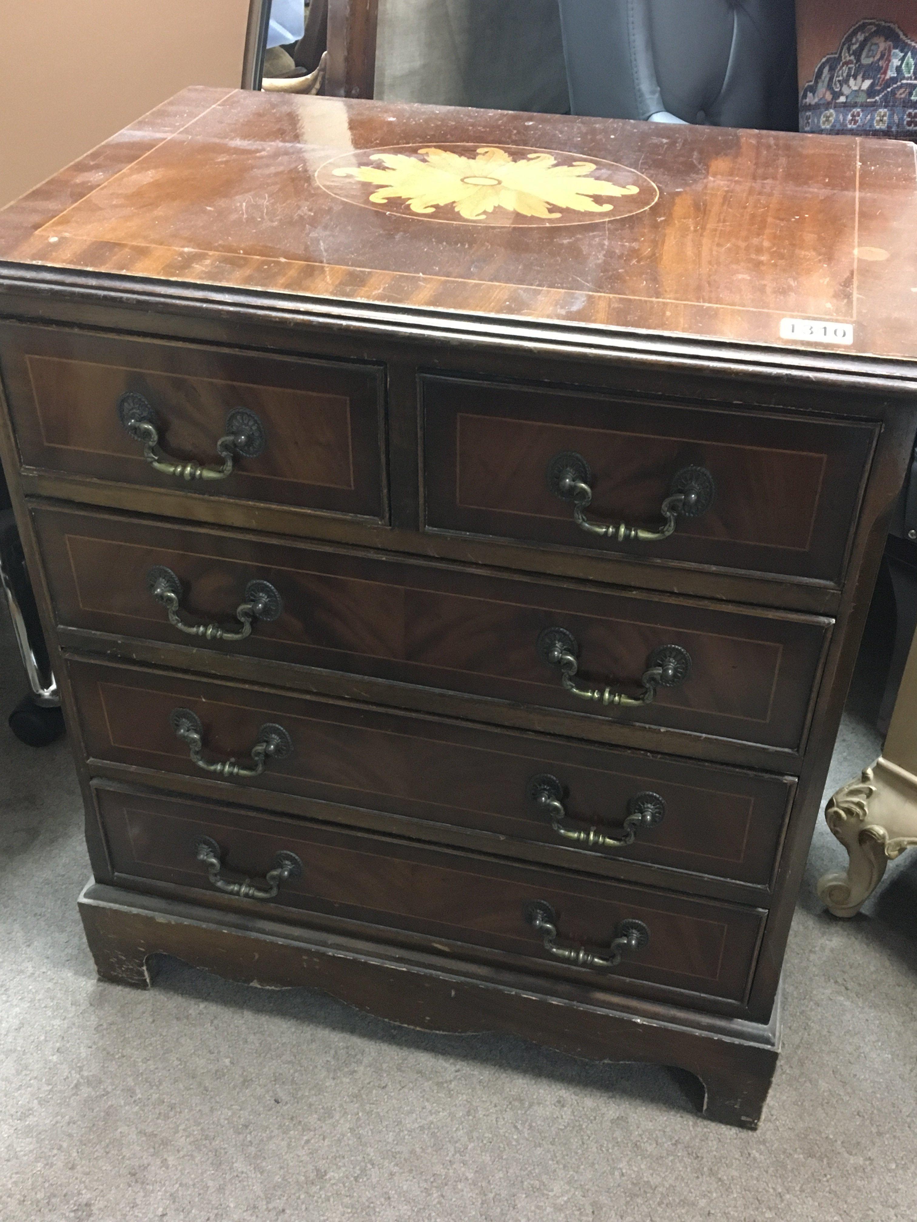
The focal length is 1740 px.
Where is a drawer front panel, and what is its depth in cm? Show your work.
Position in the image: (445, 625)
Edge pixels: (48, 557), (812, 686)
Apparent size = sqrt((812 - 48)**2 + (686 - 557)**2) = 775 px
Physical size ~ 49.9 cm
Depth = focal length * physical size / apparent size = 1740 * 49.9 / 775 = 112.0 cm
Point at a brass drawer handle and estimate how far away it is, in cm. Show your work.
Position in the image: (673, 507)
Edge pixels: (548, 486), (708, 507)
Apparent size = sqrt((708 - 548)**2 + (507 - 486)**2) = 161 px
Physical size ~ 9.5 cm
Depth = focal length * physical size / apparent size = 1740 * 9.5 / 161 = 102.7 cm
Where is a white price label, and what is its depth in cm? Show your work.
Position in the image: (816, 330)
Edge pixels: (780, 328), (852, 334)
Apparent size = sqrt((852 - 780)**2 + (334 - 328)**2) = 72 px
Physical size ~ 4.1 cm
Depth = focal length * physical size / apparent size = 1740 * 4.1 / 72 = 99.1 cm
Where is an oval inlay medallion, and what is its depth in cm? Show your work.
Position in the image: (487, 183)
Edge pixels: (316, 176), (658, 193)
Apparent size = sqrt((658 - 316)**2 + (193 - 176)**2) = 342 px
Physical size ~ 23.2 cm
Depth = focal length * physical size / apparent size = 1740 * 23.2 / 342 = 118.0 cm
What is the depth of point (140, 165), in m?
1.20
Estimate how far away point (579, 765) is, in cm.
115.3
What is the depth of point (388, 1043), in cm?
134.3
